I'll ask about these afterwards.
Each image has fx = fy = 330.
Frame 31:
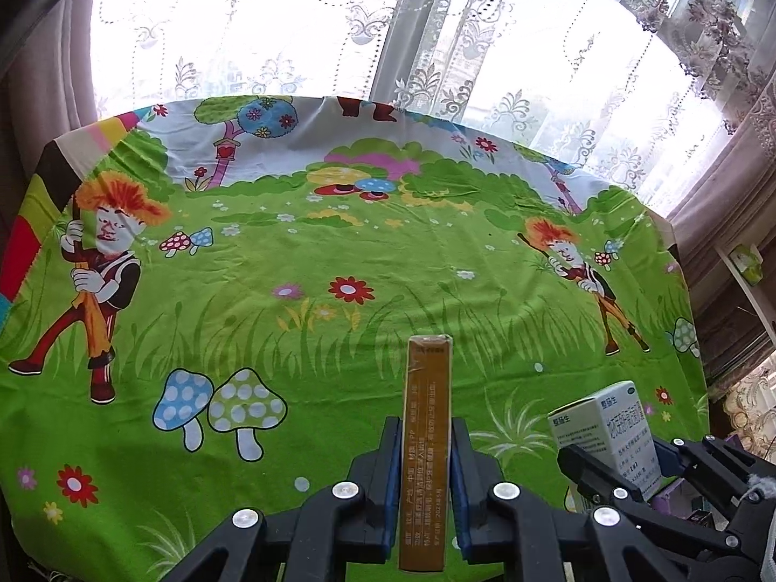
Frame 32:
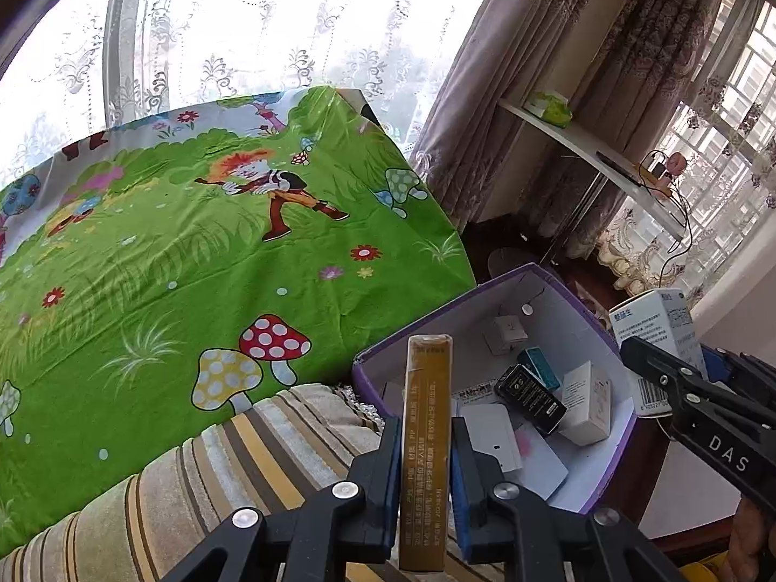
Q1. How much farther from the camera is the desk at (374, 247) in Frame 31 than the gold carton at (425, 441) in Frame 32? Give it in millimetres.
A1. 240 mm

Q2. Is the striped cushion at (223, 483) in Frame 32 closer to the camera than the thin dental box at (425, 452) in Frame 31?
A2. no

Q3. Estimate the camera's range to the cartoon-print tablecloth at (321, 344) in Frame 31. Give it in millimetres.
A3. approx. 255 mm

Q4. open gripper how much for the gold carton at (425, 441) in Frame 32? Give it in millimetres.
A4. approx. 15 mm

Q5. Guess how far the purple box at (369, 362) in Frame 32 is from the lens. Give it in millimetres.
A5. approx. 294 mm

